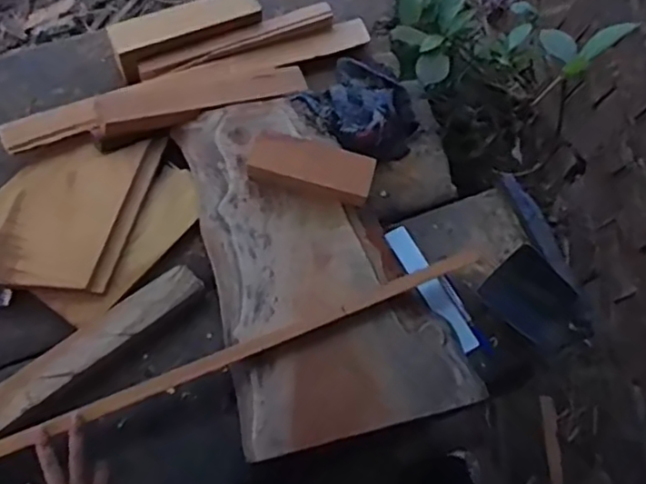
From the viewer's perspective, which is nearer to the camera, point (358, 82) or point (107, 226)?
point (107, 226)

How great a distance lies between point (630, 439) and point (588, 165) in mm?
632

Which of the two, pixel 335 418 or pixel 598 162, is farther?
pixel 598 162

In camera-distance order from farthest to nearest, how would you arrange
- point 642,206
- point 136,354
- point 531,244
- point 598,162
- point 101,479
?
point 598,162, point 642,206, point 531,244, point 136,354, point 101,479

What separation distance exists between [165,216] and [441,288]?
0.378 metres

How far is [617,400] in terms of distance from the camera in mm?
1444

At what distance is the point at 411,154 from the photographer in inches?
35.75

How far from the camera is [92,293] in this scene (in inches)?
31.05

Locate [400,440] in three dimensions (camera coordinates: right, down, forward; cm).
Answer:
(15.8, 40.8, 129.0)

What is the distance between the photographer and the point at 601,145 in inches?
56.84

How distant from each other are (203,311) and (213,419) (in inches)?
5.26

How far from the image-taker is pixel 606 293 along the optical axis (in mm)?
1451

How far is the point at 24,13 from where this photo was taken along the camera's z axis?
1.621m

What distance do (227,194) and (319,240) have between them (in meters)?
0.132

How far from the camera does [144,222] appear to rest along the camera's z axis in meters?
0.824

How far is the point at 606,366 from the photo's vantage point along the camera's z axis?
1.477m

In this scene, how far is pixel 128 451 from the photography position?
73.8cm

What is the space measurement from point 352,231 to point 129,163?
0.984ft

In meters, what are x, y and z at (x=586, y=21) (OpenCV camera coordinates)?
(0.626, -0.525, 1.497)

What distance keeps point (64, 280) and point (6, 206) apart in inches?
5.24

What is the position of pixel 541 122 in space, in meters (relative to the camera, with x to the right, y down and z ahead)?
(0.577, -0.317, 1.665)

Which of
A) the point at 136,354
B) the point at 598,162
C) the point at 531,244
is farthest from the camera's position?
the point at 598,162

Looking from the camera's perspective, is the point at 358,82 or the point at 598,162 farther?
the point at 598,162
